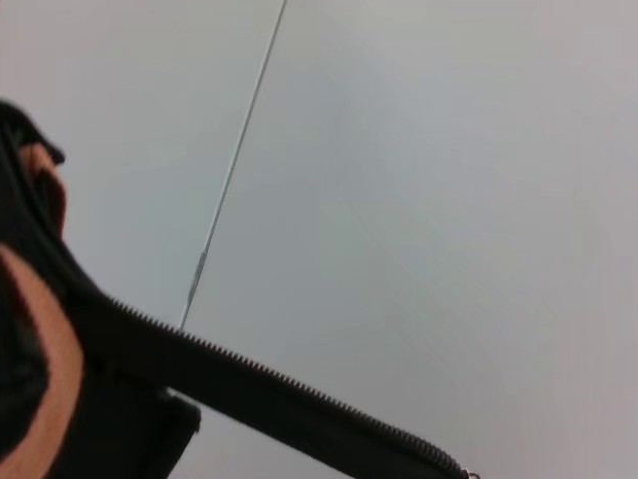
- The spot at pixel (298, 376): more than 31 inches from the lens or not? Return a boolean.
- False
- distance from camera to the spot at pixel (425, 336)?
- 19.5 inches.
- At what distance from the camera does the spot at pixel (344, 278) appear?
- 20.7 inches.
